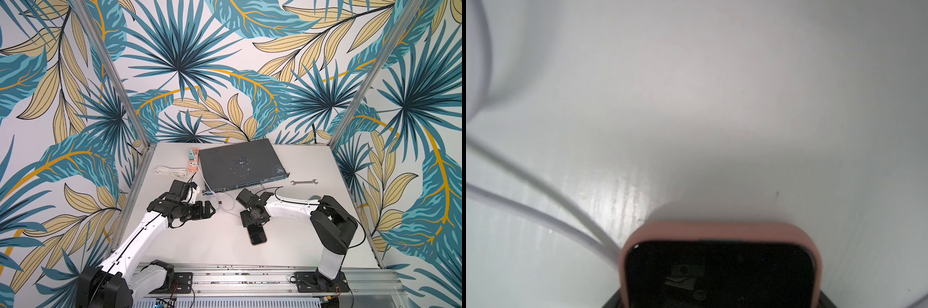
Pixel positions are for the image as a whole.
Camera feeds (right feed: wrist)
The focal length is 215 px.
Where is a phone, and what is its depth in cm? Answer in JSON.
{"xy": [719, 300], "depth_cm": 8.1}
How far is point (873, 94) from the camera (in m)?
0.078
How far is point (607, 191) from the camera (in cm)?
8.6
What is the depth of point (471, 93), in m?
0.076
